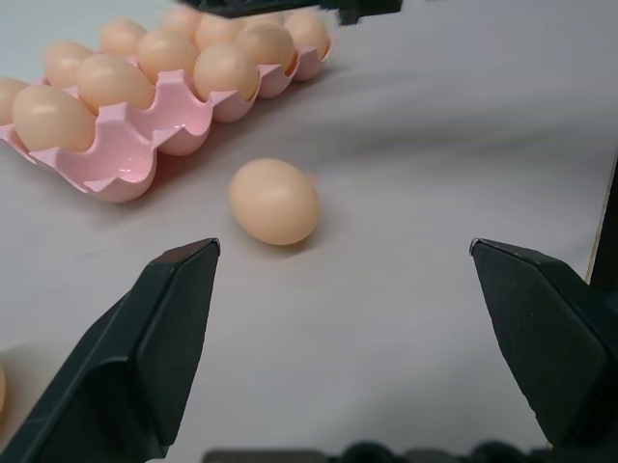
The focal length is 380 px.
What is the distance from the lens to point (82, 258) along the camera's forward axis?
0.185 m

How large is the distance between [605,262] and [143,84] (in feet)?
0.898

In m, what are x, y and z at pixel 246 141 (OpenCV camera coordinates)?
(-0.041, -0.061, 0.256)

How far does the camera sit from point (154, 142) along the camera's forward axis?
20.2 centimetres

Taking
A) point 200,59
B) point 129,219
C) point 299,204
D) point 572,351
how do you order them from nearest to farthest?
point 572,351 → point 299,204 → point 129,219 → point 200,59

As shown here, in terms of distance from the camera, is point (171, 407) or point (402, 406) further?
point (402, 406)

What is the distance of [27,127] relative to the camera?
0.205m

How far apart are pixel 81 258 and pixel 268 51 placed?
17.7 cm

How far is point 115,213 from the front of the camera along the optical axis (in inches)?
8.18

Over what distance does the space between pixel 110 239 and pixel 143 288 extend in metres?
0.142

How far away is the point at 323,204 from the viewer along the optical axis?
20.9 cm

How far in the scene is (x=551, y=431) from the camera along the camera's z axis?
0.070m

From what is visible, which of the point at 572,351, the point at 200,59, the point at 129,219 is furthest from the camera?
the point at 200,59

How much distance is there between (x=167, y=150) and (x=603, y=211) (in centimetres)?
24.5

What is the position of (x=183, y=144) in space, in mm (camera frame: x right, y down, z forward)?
(-72, -51, 221)

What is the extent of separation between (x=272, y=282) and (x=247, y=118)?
0.498ft

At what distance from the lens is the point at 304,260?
0.595ft

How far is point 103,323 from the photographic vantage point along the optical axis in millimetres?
65

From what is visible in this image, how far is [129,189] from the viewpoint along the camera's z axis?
199 millimetres

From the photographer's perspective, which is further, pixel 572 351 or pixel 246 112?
pixel 246 112

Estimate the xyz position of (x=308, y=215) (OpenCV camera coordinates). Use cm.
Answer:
(0.0, -0.8, 17.5)

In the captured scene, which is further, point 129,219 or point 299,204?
point 129,219

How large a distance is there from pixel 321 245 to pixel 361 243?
20mm
